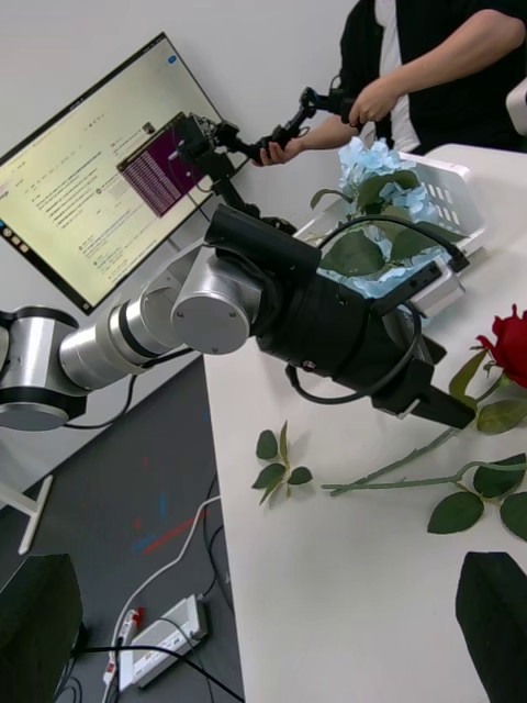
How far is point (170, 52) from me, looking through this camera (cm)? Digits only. 191.9
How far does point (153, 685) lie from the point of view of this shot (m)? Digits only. 1.406
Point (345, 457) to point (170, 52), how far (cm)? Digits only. 208.2
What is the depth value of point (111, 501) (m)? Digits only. 2.354
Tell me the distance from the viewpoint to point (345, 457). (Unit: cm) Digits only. 55.1
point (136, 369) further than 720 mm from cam nope
